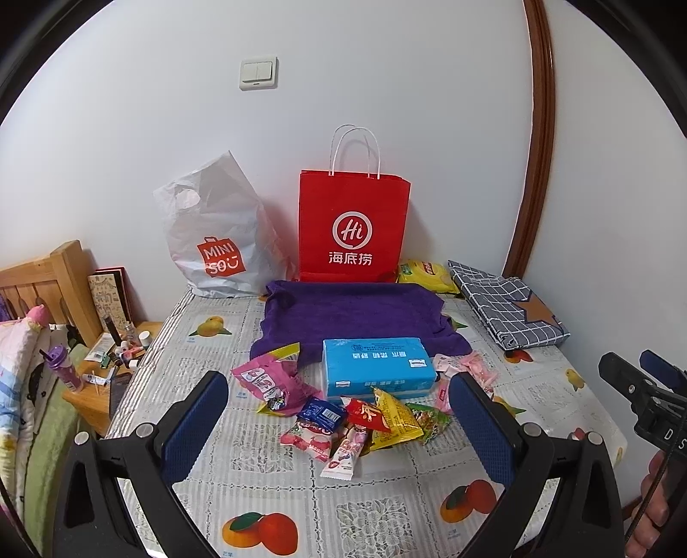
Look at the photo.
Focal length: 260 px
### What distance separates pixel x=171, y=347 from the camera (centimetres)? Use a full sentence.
The camera is separated from pixel x=171, y=347 by 41.8cm.

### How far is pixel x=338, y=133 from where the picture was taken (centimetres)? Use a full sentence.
Measured from the camera, pixel x=338, y=133 is 53.6cm away.

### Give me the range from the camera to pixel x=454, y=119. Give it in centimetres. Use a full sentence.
The camera's distance to pixel x=454, y=119 comes out to 52.5cm.

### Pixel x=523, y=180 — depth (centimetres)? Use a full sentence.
The distance from the camera to pixel x=523, y=180 is 62.0cm.

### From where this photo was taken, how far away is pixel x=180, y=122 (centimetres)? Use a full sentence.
The camera's distance to pixel x=180, y=122 comes out to 45.7cm.

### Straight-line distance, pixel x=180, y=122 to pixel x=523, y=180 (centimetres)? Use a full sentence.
The straight-line distance between pixel x=180, y=122 and pixel x=523, y=180 is 98.7cm.

